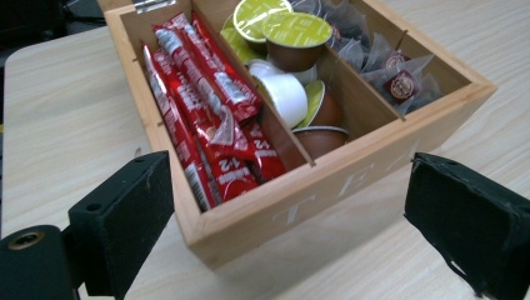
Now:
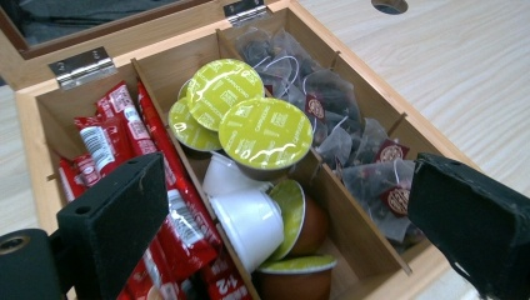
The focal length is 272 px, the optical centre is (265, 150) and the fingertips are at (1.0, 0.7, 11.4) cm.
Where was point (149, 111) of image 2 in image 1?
[202, 30]
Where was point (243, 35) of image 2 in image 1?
out of view
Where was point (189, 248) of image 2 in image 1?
[237, 103]
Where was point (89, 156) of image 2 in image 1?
[162, 48]
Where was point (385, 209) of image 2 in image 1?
[388, 95]
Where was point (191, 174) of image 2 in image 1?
[238, 60]
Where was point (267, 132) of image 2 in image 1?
[297, 28]
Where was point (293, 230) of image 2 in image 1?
[314, 107]
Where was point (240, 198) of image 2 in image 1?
[279, 77]
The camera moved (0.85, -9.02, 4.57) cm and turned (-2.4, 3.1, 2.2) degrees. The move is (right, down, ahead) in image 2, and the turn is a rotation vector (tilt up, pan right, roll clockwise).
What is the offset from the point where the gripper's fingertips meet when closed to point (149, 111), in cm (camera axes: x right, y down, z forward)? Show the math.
Same point in image 1: (202, 30)
Lens distortion: small
Corrected for the turn = (202, 30) rotated by (2.4, -3.1, -2.2) degrees = (180, 17)
Parallax in y = 17 − 111 = -94 px
Pixels from centre = 17 − 150 = -133 px
Depth = (focal length × move down − pixels from centre × move ahead) ÷ parallax = (272 × (-9.02) − (-133) × 4.57) ÷ (-94) = (-2453.44 − (-607.81)) ÷ (-94) = -1845.63 ÷ (-94) = 19.6 cm
Right of the camera = (x − centre x) × depth ÷ focal length = (149 − 265) × 19.6 ÷ 272 = -8.4 cm
Down from the camera = (y − centre y) × depth ÷ focal length = (111 − 150) × 19.6 ÷ 272 = -2.8 cm
Offset = (right, down, depth) − fingertips = (-8.4, -2.8, 19.6) − (1.0, 0.7, 11.4) = (-9.4, -3.5, 8.2) cm
Is that point where the fingertips would close? no
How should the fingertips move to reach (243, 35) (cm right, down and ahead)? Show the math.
Same point in image 1: out of view, so can't triangulate
Depth ≈ 22.5 cm
Right of the camera = (x − centre x) × depth ÷ focal length = (243 − 265) × 22.5 ÷ 272 = -1.8 cm
Down from the camera = (y − centre y) × depth ÷ focal length = (35 − 150) × 22.5 ÷ 272 = -9.5 cm
Offset = (right, down, depth) − fingertips = (-1.8, -9.5, 22.5) − (1.0, 0.7, 11.4) = (-2.8, -10.2, 11.1) cm
Is that point where the fingertips would close? no
